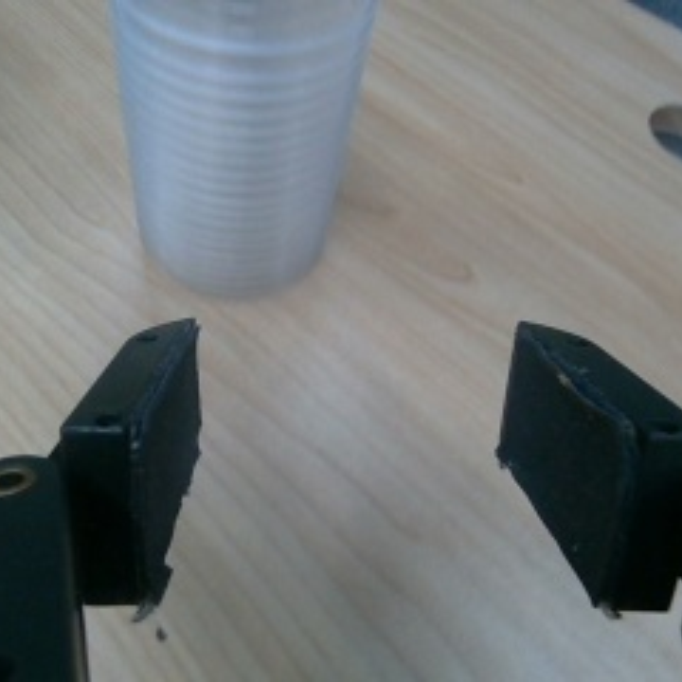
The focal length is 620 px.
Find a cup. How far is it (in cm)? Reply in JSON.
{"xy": [240, 69], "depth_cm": 14.1}
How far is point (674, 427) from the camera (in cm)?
7.0
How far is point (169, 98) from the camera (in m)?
0.155
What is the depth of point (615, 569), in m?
0.074
